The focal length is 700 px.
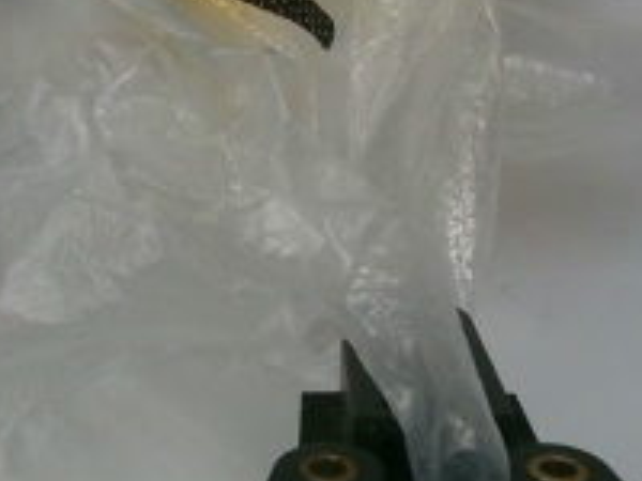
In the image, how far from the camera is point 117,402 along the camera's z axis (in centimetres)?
21.2

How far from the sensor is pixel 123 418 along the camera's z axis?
21.0 centimetres

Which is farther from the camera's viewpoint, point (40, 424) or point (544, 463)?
point (40, 424)

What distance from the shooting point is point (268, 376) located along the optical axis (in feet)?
0.67

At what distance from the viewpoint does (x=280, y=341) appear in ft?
0.65

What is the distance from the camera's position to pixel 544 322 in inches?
7.78

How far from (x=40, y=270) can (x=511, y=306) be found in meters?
0.14

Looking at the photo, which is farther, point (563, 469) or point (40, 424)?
point (40, 424)

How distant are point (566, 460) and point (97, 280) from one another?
166 mm

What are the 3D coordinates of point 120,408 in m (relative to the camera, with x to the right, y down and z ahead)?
(-0.061, 0.052, 0.211)

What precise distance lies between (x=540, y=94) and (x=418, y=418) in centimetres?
17.0

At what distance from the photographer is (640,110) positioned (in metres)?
0.22

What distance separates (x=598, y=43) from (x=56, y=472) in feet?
0.72

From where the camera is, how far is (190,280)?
20.0 cm

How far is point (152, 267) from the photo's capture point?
8.00 inches

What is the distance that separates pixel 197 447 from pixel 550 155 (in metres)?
0.14

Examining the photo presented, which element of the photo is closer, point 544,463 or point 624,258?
point 544,463

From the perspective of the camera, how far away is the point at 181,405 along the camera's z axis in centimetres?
20.8

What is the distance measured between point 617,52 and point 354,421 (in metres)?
0.19

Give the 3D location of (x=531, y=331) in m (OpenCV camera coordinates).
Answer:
(0.060, 0.026, 0.197)

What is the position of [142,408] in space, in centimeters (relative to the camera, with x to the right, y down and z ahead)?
(-5.4, 5.1, 21.0)
